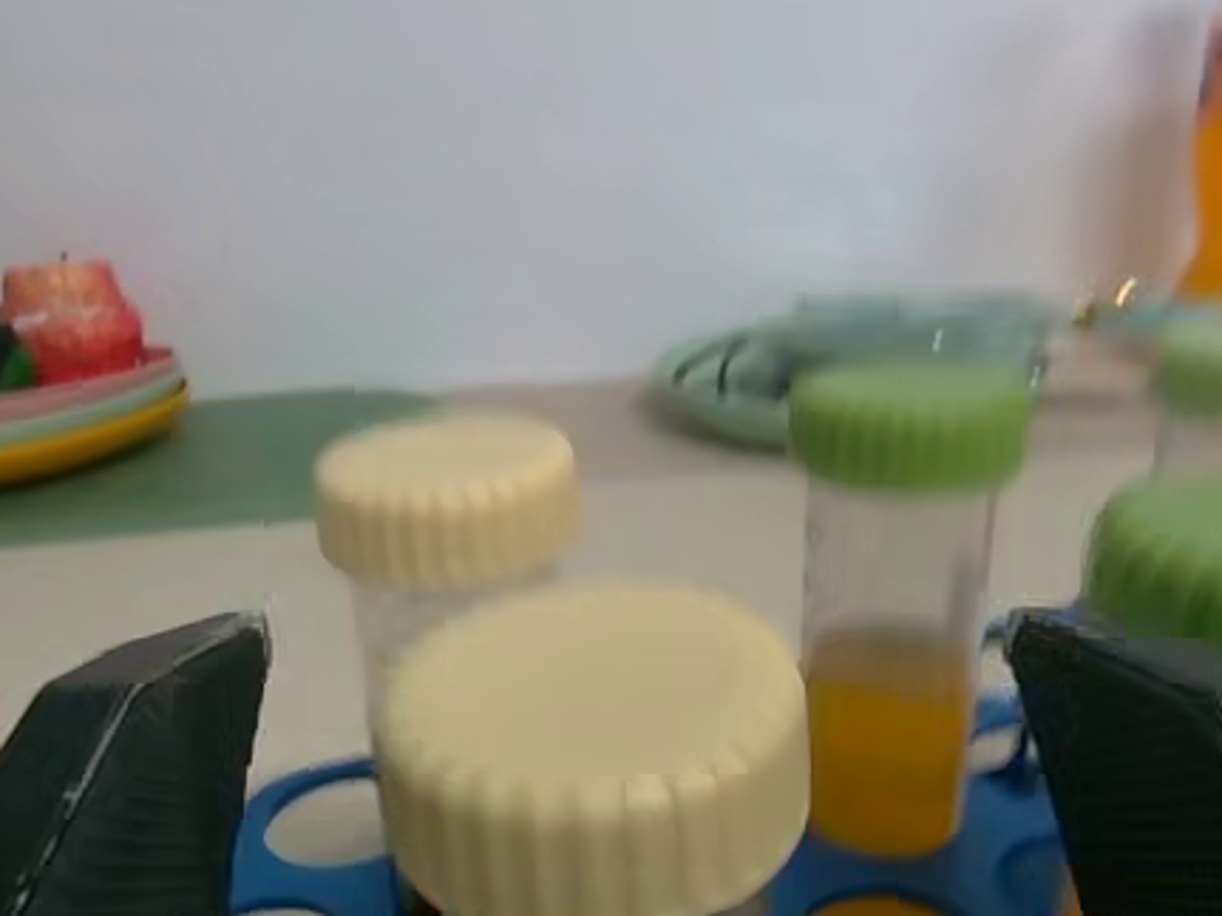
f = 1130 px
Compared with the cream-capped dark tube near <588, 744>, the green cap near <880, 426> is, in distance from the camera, farther.
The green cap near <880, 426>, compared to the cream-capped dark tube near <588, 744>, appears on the right side in the image.
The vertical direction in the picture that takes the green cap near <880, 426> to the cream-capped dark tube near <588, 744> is down.
